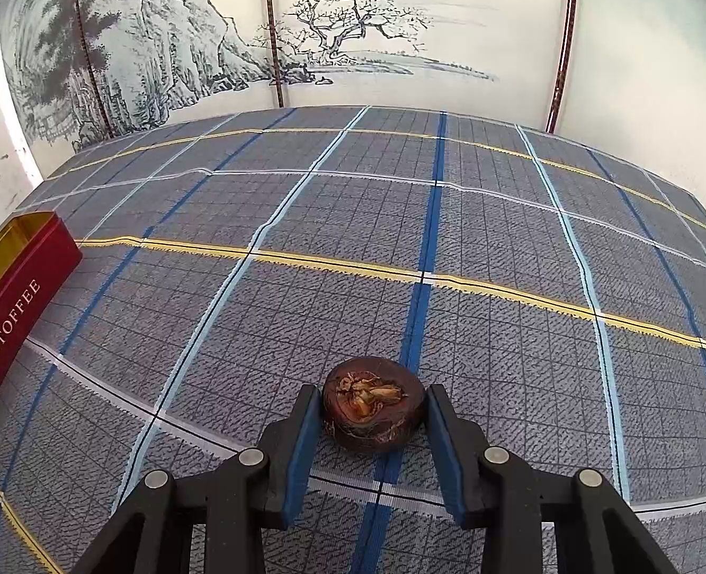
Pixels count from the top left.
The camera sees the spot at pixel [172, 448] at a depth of 0.110 m.
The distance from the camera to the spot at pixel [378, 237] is 0.194 m.
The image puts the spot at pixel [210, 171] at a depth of 0.286 m.
